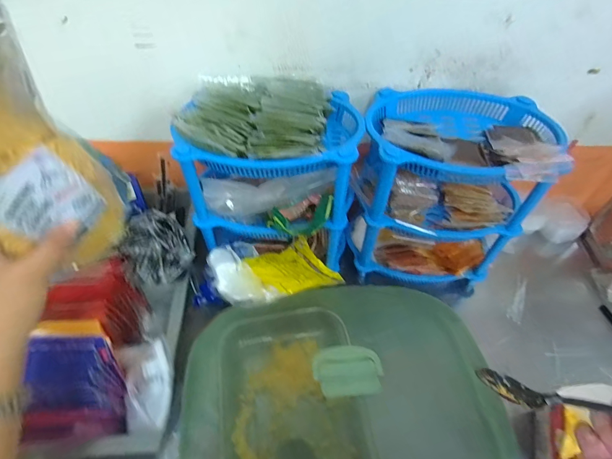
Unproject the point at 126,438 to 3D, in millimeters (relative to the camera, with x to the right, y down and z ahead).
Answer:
(-229, 267, 443)

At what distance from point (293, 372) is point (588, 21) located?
71.0 cm

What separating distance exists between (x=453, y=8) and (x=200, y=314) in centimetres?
66.0

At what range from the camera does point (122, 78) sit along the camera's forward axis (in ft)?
1.956

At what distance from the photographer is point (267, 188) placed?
549mm

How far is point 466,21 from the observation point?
1.785 ft

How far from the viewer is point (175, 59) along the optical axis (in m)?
0.575

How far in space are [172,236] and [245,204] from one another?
0.433 ft

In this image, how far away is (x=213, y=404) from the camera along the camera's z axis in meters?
0.523

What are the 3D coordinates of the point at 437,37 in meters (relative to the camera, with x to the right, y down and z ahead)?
(0.207, -0.303, 0.560)

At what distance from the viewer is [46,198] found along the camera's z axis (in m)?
0.262

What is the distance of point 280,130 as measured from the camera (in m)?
0.497

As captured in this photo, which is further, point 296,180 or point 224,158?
point 296,180

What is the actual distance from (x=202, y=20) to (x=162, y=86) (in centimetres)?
14.5

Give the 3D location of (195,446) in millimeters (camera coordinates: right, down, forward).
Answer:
(-154, 303, 486)

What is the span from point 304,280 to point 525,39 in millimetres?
520

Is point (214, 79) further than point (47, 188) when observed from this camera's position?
Yes

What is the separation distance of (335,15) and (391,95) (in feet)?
0.496

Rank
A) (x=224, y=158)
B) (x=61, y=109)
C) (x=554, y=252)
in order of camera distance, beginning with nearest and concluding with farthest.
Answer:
1. (x=224, y=158)
2. (x=61, y=109)
3. (x=554, y=252)

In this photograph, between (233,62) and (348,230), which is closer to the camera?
(233,62)

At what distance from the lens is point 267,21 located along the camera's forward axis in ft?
1.750

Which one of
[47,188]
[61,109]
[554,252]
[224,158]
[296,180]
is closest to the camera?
[47,188]

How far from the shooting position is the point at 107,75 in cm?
59.4
